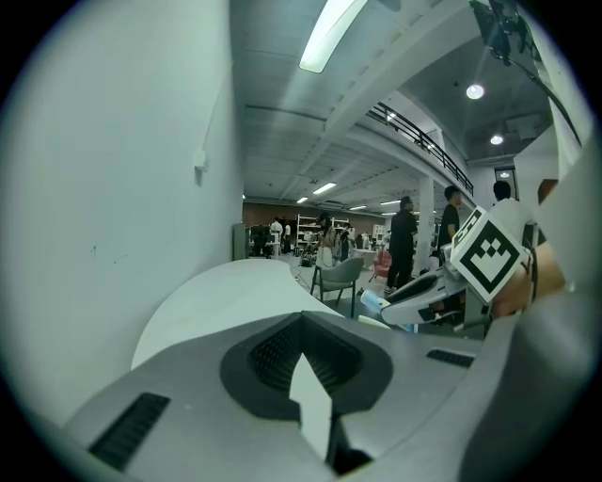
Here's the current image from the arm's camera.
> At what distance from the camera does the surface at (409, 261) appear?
202.1 cm
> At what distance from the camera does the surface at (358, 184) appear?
399.1 cm
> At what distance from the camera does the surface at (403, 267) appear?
206.9 cm
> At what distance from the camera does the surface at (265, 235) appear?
400.3 cm
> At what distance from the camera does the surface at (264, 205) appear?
493.4 cm
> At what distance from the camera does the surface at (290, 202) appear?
509.5 cm
